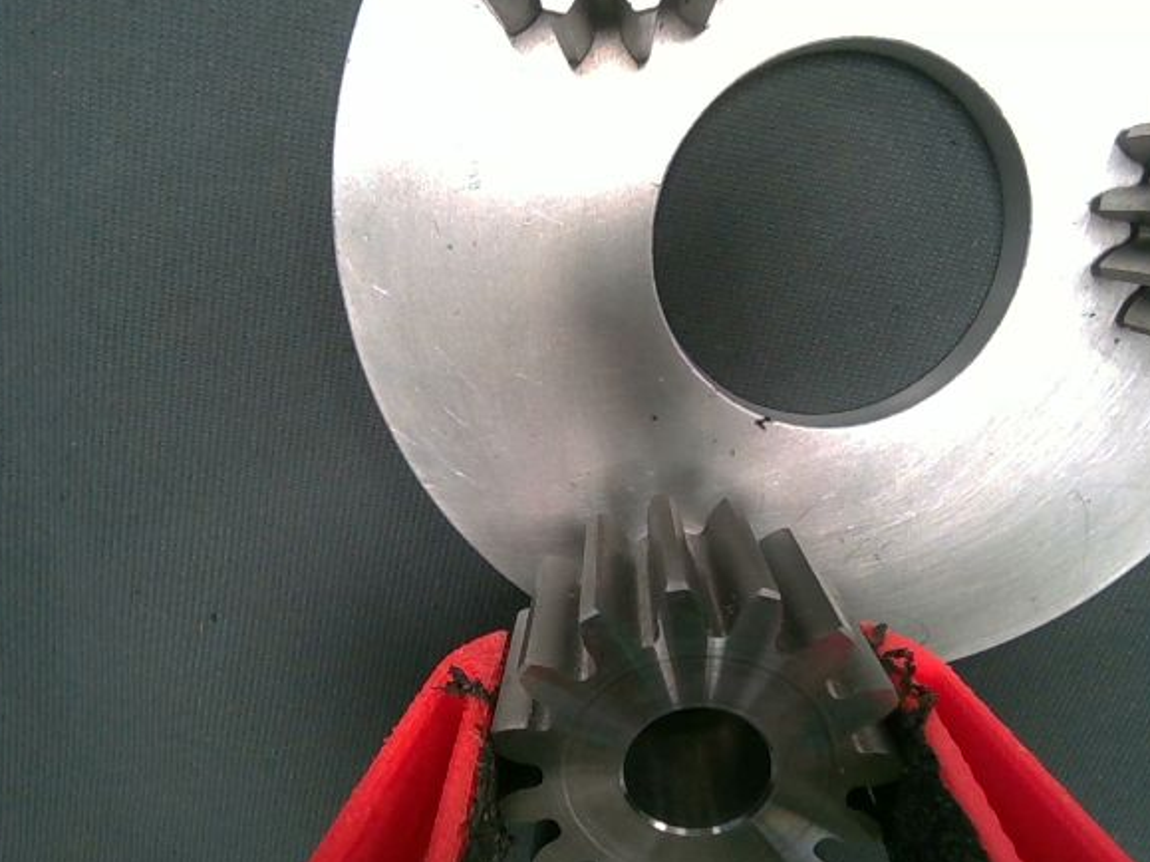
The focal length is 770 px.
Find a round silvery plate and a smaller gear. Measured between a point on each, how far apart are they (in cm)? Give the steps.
Round silvery plate: at (489, 281), depth: about 10.4 cm
Smaller gear: at (694, 749), depth: about 8.0 cm
Difference across the image: about 6.0 cm
Depth difference = 10.4 - 8.0 = 2.4 cm
Straight-line distance = sqrt(difference across the image^2 + depth difference^2) = sqrt(6.0^2 + 2.4^2) = 6.5 cm
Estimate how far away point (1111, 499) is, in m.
0.113
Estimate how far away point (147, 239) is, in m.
0.109
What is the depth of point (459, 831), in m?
0.065
